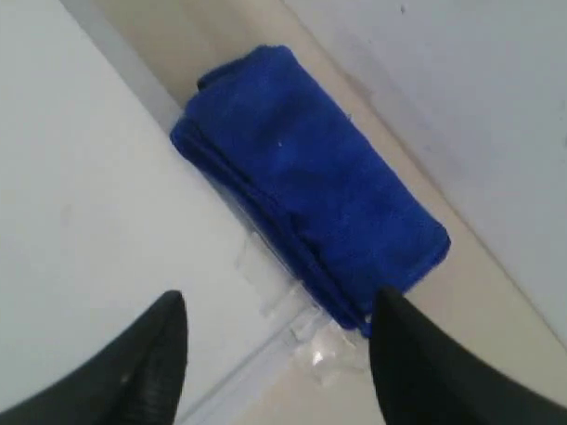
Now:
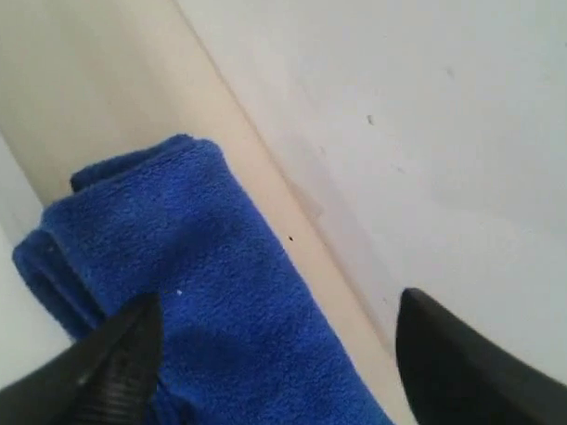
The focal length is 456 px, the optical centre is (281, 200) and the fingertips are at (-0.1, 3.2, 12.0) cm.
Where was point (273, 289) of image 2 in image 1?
[341, 140]
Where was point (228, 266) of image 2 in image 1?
[308, 127]
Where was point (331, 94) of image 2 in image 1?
out of view
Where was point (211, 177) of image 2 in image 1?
[288, 71]
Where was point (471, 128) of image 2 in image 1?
out of view
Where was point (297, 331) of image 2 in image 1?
[361, 163]
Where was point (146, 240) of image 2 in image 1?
[252, 115]
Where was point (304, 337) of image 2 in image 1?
[367, 166]
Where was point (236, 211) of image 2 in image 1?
[309, 92]
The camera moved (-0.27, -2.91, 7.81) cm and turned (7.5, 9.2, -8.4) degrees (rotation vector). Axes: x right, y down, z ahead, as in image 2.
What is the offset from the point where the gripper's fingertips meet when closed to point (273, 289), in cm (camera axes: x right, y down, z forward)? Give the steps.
Same point in image 1: (341, 140)
Lens distortion: small
Corrected for the turn = (341, 140) rotated by (-7.5, -9.2, 8.4) degrees = (271, 204)
Disparity in y = 204 - 289 = -85 px
Pixels from centre = 204 - 200 = 4 px
Depth = (focal length * move down - pixels from centre * move ahead) / disparity = (456 * (-2.91) - 4 * 7.81) / (-85) = (-1326.96 - 31.24) / (-85) = -1358.2 / (-85) = 16.0 cm
Right of the camera = (x - centre x) * depth / focal length = (273 - 281) * 16.0 / 456 = -0.3 cm
Down from the camera = (y - centre y) * depth / focal length = (289 - 200) * 16.0 / 456 = 3.1 cm
From the fingertips = (right, down, depth) - fingertips = (-0.3, 3.1, 16.0) - (-0.1, 3.2, 12.0) = (-0.2, -0.1, 4.0) cm
Would closing now pinch that exact spot? no
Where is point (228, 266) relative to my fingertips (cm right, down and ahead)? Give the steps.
Same point in image 1: (308, 127)
Lens distortion: small
Corrected for the turn = (308, 127) rotated by (-7.5, -9.2, 8.4) degrees = (241, 186)
Disparity in y = 186 - 266 = -80 px
Pixels from centre = 186 - 200 = -14 px
Depth = (focal length * move down - pixels from centre * move ahead) / disparity = (456 * (-2.91) - (-14) * 7.81) / (-80) = (-1326.96 - (-109.34)) / (-80) = -1217.62 / (-80) = 15.2 cm
Right of the camera = (x - centre x) * depth / focal length = (228 - 281) * 15.2 / 456 = -1.8 cm
Down from the camera = (y - centre y) * depth / focal length = (266 - 200) * 15.2 / 456 = 2.2 cm
From the fingertips = (right, down, depth) - fingertips = (-1.8, 2.2, 15.2) - (-0.1, 3.2, 12.0) = (-1.7, -1.0, 3.2) cm
Would closing now pinch that exact spot? no
